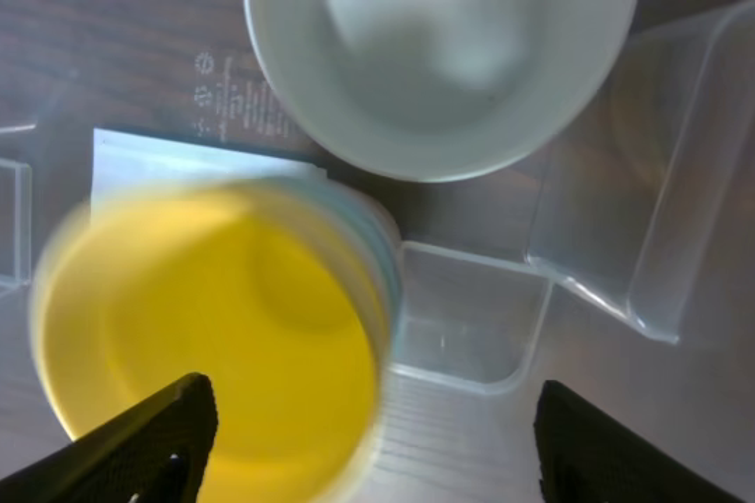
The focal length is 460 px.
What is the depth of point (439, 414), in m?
0.246
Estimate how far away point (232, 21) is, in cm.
21.0
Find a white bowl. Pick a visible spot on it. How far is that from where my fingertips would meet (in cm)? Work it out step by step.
Where the fingertips would meet: pixel (368, 416), depth ≈ 9.5 cm
White bowl: pixel (431, 85), depth ≈ 19.0 cm
Forward = object depth - fingertip depth = 19.0 - 9.5 = 9.5 cm
Right of the fingertips ≈ 2.6 cm
Down from the fingertips ≈ -10.4 cm
Straight-line distance = √(forward² + right² + down²) = √(9.5² + 2.6² + (-10.4)²) = 14.3 cm
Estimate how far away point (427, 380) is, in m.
0.243
